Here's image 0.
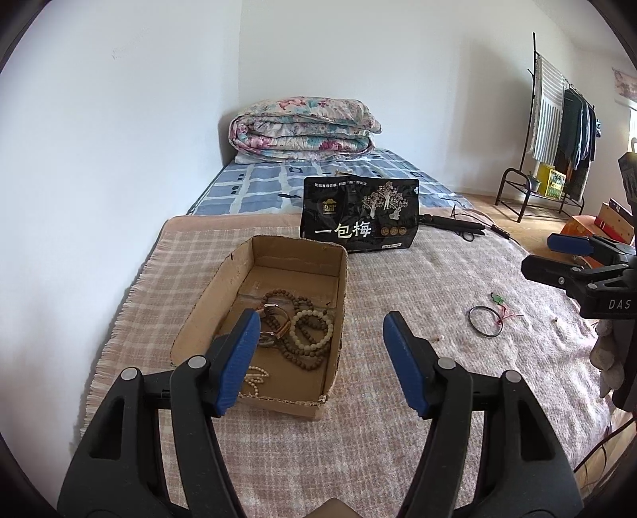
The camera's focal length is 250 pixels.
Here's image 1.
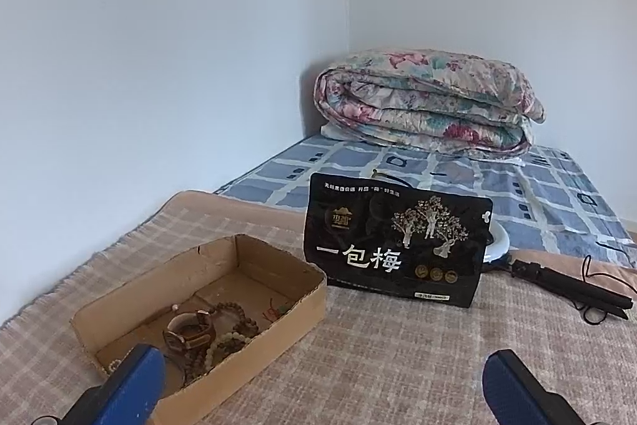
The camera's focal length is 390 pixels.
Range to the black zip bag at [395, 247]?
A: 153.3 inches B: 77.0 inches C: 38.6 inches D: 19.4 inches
D: 19.4 inches
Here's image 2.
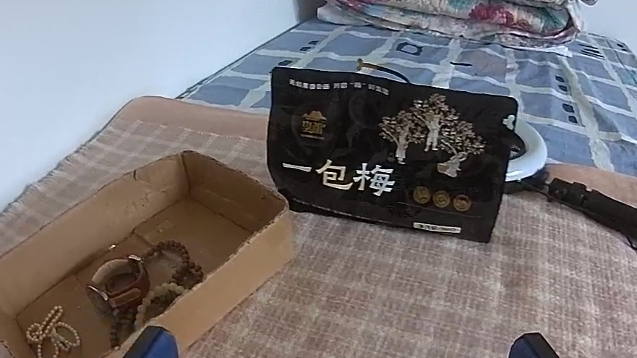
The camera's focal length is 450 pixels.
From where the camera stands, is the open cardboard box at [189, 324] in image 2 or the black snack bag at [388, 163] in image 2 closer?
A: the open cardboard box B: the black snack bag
A: the open cardboard box
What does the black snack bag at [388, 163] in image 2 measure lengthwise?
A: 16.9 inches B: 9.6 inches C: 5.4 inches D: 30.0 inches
B: 9.6 inches
